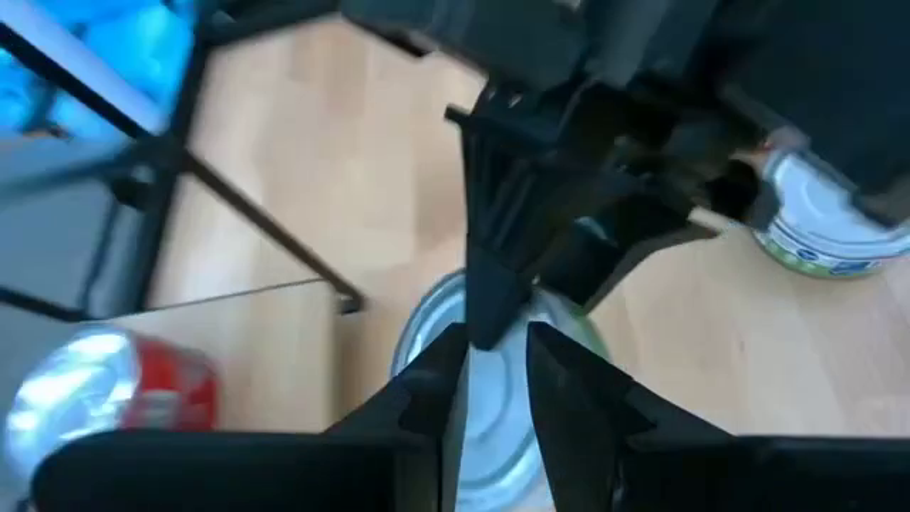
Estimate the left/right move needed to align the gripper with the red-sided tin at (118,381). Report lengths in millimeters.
186 millimeters to the left
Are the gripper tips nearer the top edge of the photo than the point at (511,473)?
yes
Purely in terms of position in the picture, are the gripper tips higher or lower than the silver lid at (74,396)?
higher
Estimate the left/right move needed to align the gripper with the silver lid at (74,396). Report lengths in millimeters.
213 millimeters to the left
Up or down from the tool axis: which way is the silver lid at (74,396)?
down
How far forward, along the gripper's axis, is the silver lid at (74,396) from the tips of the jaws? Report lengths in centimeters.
10.4 centimeters
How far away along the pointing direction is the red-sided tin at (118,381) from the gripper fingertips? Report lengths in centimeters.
10.2 centimeters
